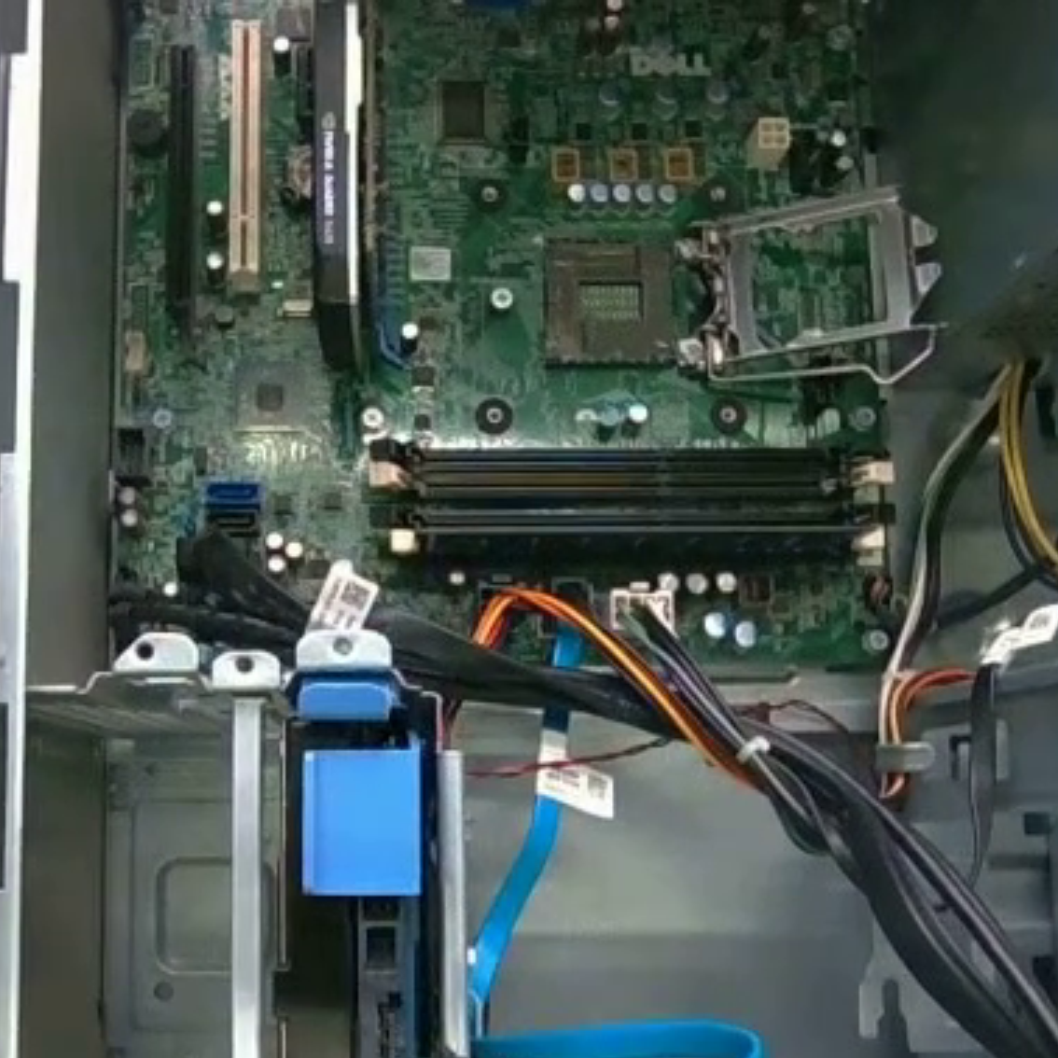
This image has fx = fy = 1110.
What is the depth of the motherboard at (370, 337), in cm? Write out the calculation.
Real span: about 22.2 cm
Endpoints: (121, 337), (804, 337)
Span in pixels = 804 - 121 = 683 px
Depth = focal length * real span / span in pixels = 1110 * 22.2 / 683 = 36.1 cm
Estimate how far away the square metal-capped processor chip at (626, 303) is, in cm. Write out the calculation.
Real span: about 4.1 cm
Endpoints: (547, 303), (673, 303)
Span in pixels = 673 - 547 = 126 px
Depth = focal length * real span / span in pixels = 1110 * 4.1 / 126 = 36.1 cm
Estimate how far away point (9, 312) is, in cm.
20.2
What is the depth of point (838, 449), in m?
0.35
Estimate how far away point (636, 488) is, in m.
0.35
